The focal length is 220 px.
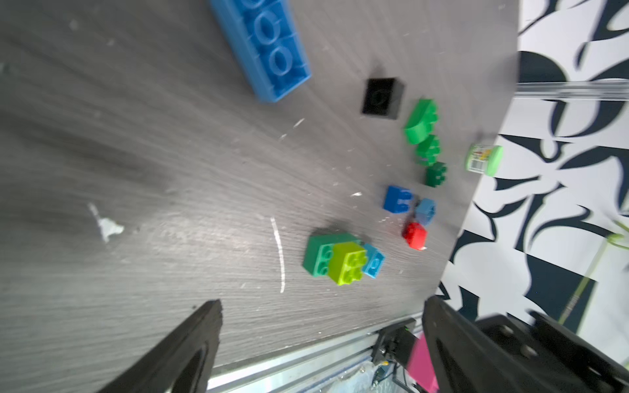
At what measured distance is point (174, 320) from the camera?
0.15 m

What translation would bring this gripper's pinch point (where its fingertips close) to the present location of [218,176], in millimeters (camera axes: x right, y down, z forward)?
(-66, -58, 46)

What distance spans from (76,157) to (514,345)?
295mm

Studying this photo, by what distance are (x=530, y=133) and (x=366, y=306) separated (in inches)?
30.39

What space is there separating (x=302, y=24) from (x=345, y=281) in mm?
203

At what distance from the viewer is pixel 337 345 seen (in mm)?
325

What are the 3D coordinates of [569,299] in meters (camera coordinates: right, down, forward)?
(0.643, 0.267, 0.565)

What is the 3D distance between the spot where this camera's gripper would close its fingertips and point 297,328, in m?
0.18

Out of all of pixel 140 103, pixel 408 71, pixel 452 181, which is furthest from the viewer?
pixel 452 181

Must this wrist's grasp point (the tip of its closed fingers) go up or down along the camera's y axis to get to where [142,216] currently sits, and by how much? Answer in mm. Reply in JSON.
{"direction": "up", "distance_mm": 36}

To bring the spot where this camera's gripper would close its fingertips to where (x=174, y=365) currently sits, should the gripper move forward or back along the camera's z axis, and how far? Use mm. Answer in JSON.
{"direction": "back", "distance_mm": 23}

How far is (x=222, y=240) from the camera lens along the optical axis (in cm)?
15.6

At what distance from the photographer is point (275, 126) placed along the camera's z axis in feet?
0.52

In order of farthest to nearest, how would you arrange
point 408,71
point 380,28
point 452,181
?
1. point 452,181
2. point 408,71
3. point 380,28

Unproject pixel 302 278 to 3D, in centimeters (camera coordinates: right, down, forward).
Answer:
(-1.8, 8.7, 22.8)

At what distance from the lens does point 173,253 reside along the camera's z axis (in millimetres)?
136

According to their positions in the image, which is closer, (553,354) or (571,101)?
(553,354)

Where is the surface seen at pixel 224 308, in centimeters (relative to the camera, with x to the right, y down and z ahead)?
(-7.5, 8.8, 17.4)

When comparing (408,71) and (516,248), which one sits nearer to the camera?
(408,71)

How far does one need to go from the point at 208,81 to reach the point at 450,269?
84.3cm

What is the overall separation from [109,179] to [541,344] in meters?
0.30

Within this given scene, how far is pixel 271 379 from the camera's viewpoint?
236 mm

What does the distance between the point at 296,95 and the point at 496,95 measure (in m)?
0.62

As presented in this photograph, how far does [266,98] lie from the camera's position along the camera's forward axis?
13.3cm

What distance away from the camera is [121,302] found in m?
0.12

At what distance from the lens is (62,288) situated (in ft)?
0.35

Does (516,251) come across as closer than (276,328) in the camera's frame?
No
